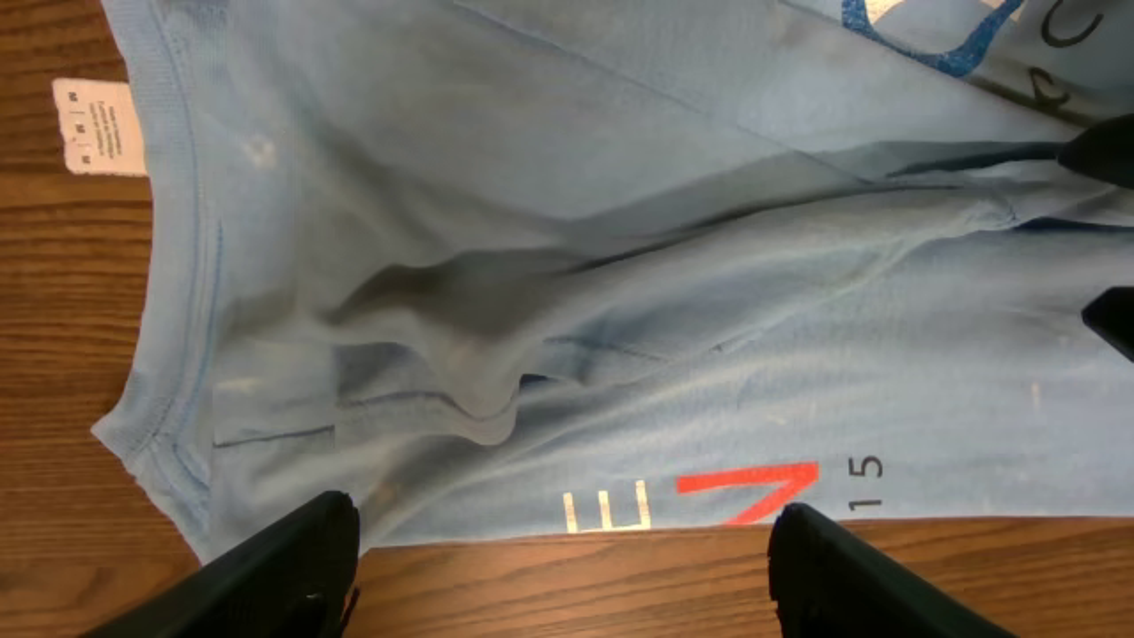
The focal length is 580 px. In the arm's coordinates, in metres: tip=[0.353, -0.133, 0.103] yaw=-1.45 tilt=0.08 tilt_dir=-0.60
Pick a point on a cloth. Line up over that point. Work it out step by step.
Cloth: pixel (569, 273)
Spot straight below the gripper: (549, 310)
Offset right in the picture ~ 0.006 m
Offset up in the picture ~ 0.010 m
Picture right, in the arm's axes = (cos(yaw), sin(yaw)) = (cos(-1.45), sin(-1.45)) = (0.121, -0.993)
Picture up, in the arm's axes = (-sin(yaw), cos(yaw)) = (0.993, 0.121)
Move = offset right * picture right + offset up * picture up = 0.006 * (0.121, -0.993) + 0.010 * (0.993, 0.121) = (0.011, -0.005) m
Goal = tip + move = (0.353, -0.133) + (0.011, -0.005) = (0.364, -0.138) m
Distance to move = sqrt(0.011**2 + (-0.005)**2) = 0.012 m
Lined up before the move (within 0.02 m)? 0.012 < 0.02, so yes
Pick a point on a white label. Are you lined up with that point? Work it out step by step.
White label: pixel (103, 147)
Spot straight below the gripper: (549, 310)
Offset right in the picture ~ -0.134 m
Offset up in the picture ~ 0.048 m
Picture right, in the arm's axes = (cos(yaw), sin(yaw)) = (cos(-1.45), sin(-1.45)) = (0.121, -0.993)
Picture up, in the arm's axes = (-sin(yaw), cos(yaw)) = (0.993, 0.121)
Move = offset right * picture right + offset up * picture up = -0.134 * (0.121, -0.993) + 0.048 * (0.993, 0.121) = (0.031, 0.139) m
Goal = tip + move = (0.353, -0.133) + (0.031, 0.139) = (0.384, 0.006) m
Distance to move = sqrt(0.031**2 + 0.139**2) = 0.142 m
Lined up (within 0.02 m)? 0.142 >= 0.02, so no
